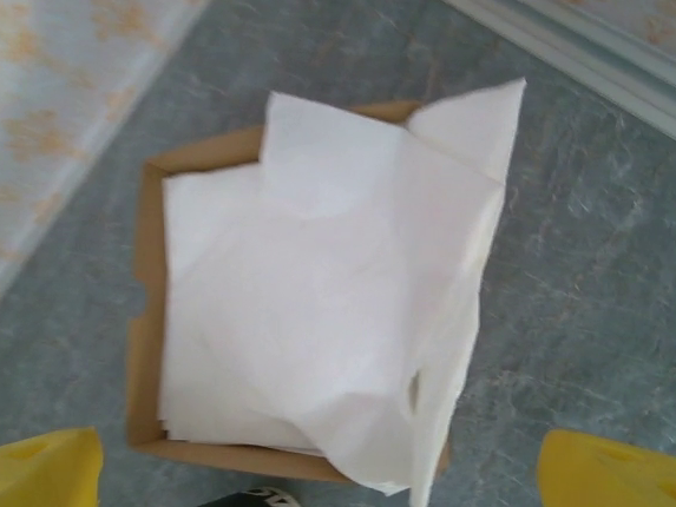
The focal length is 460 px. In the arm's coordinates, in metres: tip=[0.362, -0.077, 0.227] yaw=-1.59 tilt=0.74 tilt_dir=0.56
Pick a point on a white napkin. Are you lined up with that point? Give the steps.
White napkin: at (327, 262)
Where the gripper would land if lowered vertically: (447, 396)
Offset right in the image ≈ -0.088 m
Offset up in the image ≈ 0.077 m
Image right, in the arm's axes = (cos(yaw), sin(yaw)) = (cos(-1.59), sin(-1.59)) = (-0.019, -1.000)
Image up, in the arm's axes = (-sin(yaw), cos(yaw)) = (1.000, -0.019)
Move = offset right · image right + offset up · image up = -0.088 · (-0.019, -1.000) + 0.077 · (1.000, -0.019) = (0.079, 0.087) m
New position = tip + move = (0.362, -0.077) + (0.079, 0.087) = (0.441, 0.010) m
Length of the move = √(0.079² + 0.087²) = 0.118 m
Lined up (within 0.02 m)? 0.118 ≥ 0.02, so no
